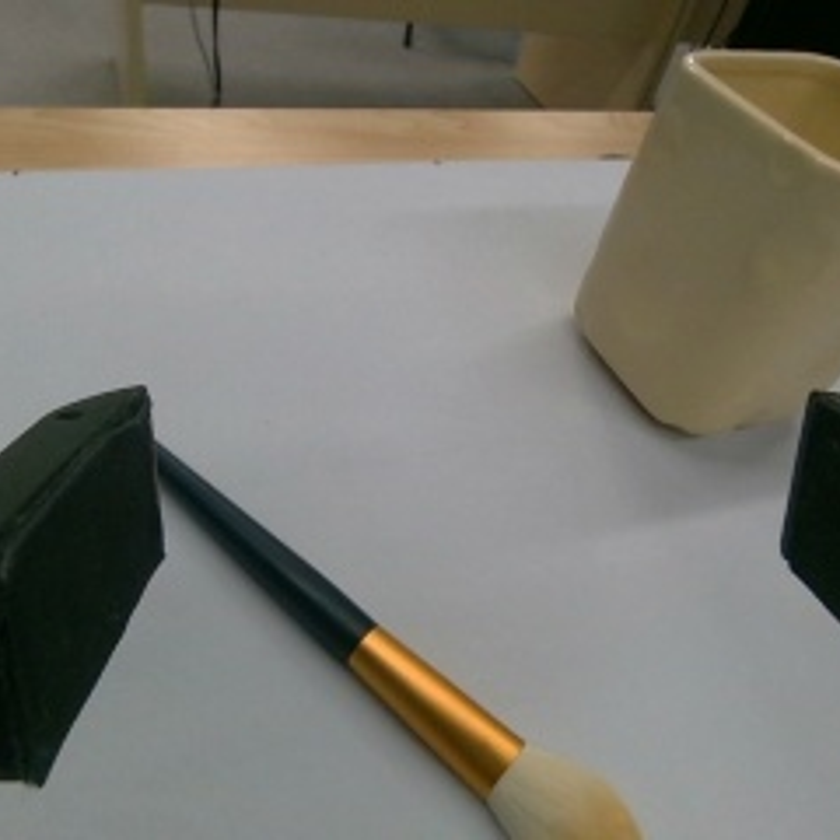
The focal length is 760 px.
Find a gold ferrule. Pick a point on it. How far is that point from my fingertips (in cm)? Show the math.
Where the fingertips would meet: at (460, 470), depth ≈ 11.4 cm
Gold ferrule: at (474, 743), depth ≈ 17.9 cm
Forward = object depth − fingertip depth = 17.9 − 11.4 = 6.5 cm
Right of the fingertips ≈ 0.9 cm
Down from the fingertips ≈ 6.9 cm
Total distance = √(forward² + right² + down²) = √(6.5² + 0.9² + 6.9²) = 9.5 cm
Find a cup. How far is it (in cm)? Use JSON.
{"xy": [806, 187], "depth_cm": 20.9}
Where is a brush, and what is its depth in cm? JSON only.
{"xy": [551, 803], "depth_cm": 16.9}
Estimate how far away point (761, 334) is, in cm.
23.9
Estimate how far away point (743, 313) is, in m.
0.237
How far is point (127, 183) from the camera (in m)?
0.336
